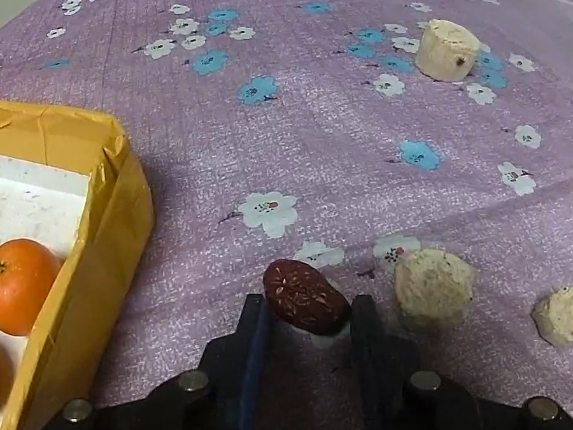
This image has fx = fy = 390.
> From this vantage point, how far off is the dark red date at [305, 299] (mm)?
116
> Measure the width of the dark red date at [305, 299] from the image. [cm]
1.9
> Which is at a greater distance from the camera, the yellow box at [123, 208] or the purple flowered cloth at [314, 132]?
purple flowered cloth
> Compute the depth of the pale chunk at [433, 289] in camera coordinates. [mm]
116
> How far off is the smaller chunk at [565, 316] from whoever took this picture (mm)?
108
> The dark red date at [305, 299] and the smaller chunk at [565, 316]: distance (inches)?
3.5
